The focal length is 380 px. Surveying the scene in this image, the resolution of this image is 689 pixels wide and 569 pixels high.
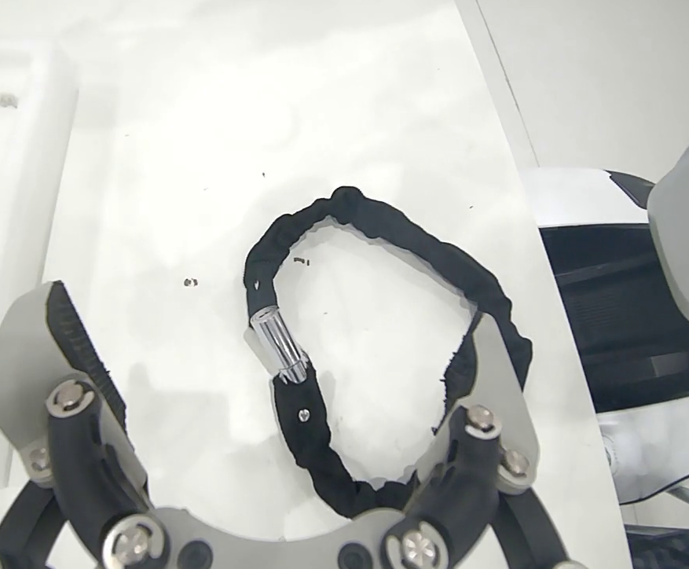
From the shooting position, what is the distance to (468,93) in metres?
0.385

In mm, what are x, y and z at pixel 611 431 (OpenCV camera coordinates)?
(395, 217, 602)

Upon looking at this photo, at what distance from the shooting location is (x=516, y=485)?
0.082m

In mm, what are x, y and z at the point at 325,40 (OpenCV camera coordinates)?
(-17, -232, 360)

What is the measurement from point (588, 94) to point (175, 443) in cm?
180.1

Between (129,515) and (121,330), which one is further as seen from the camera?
(121,330)

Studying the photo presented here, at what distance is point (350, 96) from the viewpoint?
344mm

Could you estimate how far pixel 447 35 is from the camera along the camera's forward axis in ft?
1.336

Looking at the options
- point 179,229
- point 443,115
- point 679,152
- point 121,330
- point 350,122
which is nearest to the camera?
point 121,330

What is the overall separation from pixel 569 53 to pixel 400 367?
70.30 inches

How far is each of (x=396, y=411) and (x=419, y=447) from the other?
28mm

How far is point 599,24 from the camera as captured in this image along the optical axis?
168.4 cm

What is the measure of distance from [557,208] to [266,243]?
646 mm

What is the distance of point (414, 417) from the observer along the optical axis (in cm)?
26.4

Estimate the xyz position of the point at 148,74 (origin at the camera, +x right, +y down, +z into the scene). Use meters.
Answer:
(-0.163, -0.179, 0.295)

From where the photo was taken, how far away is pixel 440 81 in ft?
1.249

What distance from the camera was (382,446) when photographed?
0.251m

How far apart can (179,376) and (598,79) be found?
6.172ft

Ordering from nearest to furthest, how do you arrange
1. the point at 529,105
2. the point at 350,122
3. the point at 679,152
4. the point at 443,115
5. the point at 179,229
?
the point at 179,229 < the point at 350,122 < the point at 443,115 < the point at 529,105 < the point at 679,152

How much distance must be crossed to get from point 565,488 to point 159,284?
0.316 m

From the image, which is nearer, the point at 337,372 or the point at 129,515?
the point at 129,515

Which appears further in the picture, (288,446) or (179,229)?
(179,229)

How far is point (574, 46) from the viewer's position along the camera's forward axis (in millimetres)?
1576
